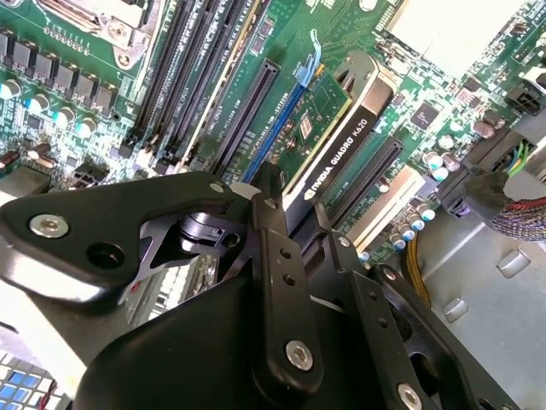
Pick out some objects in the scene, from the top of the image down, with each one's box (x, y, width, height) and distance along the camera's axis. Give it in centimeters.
- black PCIe slot: [160, 0, 86, 166], 18.6 cm
- black PCIe slot: [211, 59, 69, 117], 17.1 cm
- cylindrical capacitor: [25, 94, 25, 20], 17.7 cm
- cylindrical capacitor: [53, 107, 22, 21], 18.0 cm
- cylindrical capacitor: [483, 109, 23, 21], 18.3 cm
- cylindrical capacitor: [76, 117, 21, 21], 18.4 cm
- cylindrical capacitor: [473, 121, 23, 18], 18.1 cm
- cylindrical capacitor: [439, 135, 16, 15], 19.2 cm
- black PCIe slot: [328, 137, 76, 91], 19.0 cm
- cylindrical capacitor: [27, 143, 23, 18], 19.3 cm
- cylindrical capacitor: [423, 151, 20, 18], 19.1 cm
- cylindrical capacitor: [441, 153, 20, 19], 19.0 cm
- cylindrical capacitor: [429, 167, 20, 15], 19.5 cm
- cylindrical capacitor: [376, 177, 14, 17], 19.7 cm
- cylindrical capacitor: [416, 203, 19, 19], 20.8 cm
- cylindrical capacitor: [407, 214, 18, 17], 21.3 cm
- cylindrical capacitor: [398, 223, 17, 19], 21.7 cm
- cylindrical capacitor: [389, 232, 17, 18], 22.1 cm

